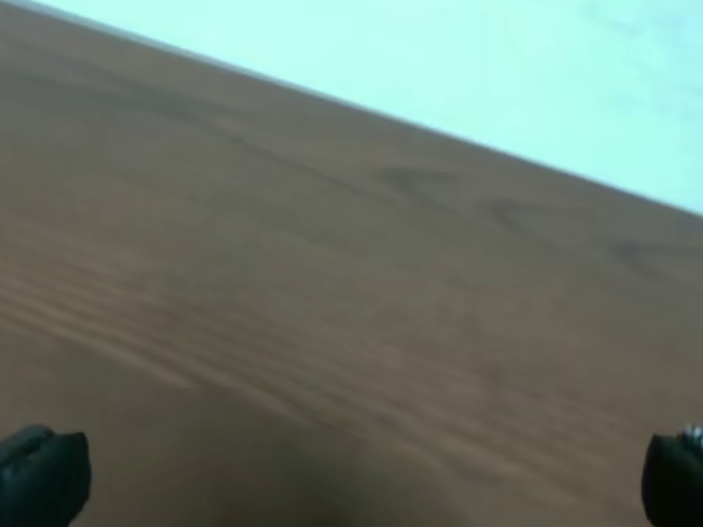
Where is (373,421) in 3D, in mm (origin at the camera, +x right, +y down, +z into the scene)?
(12, 84, 338)

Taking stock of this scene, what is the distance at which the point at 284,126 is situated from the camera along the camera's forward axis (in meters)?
0.537

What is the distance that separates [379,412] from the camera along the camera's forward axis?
1.128 feet

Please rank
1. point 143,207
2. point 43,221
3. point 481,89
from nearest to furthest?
point 43,221 → point 143,207 → point 481,89

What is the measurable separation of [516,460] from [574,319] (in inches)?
5.28

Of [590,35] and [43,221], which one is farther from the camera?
[590,35]

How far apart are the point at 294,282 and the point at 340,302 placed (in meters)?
0.032

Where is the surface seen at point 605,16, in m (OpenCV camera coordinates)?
(0.207, -0.201, 0.495)

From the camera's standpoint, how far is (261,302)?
384mm

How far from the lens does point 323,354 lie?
364 millimetres

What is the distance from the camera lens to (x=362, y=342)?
0.378 meters

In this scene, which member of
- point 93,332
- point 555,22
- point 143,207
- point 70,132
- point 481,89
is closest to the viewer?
point 93,332

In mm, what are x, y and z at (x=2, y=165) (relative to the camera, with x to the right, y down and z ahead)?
(-233, -66, 423)

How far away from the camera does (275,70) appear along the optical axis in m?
0.586

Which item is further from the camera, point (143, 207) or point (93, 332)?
point (143, 207)

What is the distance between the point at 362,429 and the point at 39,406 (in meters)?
0.158

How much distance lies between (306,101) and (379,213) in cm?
16.3

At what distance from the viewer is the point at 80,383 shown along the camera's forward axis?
0.318 metres

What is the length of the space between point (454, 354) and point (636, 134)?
307mm

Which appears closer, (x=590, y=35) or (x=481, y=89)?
(x=590, y=35)

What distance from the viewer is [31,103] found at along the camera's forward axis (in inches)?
18.98

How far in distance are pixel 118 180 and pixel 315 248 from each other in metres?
0.145

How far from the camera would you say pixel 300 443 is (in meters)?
0.320
